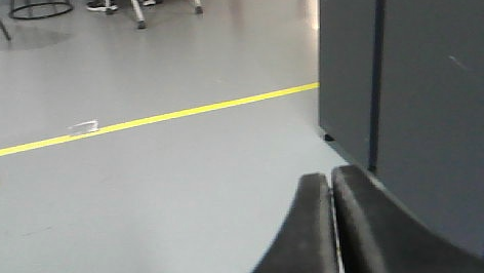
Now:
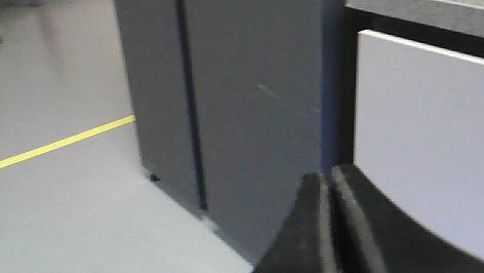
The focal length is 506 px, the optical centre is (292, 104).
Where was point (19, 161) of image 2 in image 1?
[218, 109]
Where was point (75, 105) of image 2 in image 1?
[261, 70]
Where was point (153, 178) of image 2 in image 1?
[327, 138]
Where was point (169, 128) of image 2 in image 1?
[351, 93]
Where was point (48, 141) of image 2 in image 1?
[240, 96]
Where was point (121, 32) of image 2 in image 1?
[320, 5]
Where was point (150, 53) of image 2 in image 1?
[344, 25]
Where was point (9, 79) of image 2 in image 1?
[209, 43]
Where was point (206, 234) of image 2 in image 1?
hidden
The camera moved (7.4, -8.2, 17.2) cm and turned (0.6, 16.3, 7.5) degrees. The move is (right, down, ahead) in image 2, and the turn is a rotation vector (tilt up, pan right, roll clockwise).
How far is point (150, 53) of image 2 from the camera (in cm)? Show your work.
In image 1: (344, 25)
Lens distortion: small
Corrected for the turn = (344, 25) rotated by (-0.6, -16.3, -7.5) degrees = (189, 33)
Shift in x = 189 - 150 = 39 px
Pixels from centre = 189 - 292 = -103 px
Depth = (focal length * move right - pixels from centre * move ahead) / shift = (506 * 7.4 - (-103) * 17.2) / 39 = (3744.4 - (-1771.6)) / 39 = 5516 / 39 = 141.4 cm
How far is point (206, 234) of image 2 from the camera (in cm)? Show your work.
In image 1: hidden, so can't triangulate
Estimated depth ~ 149.6 cm
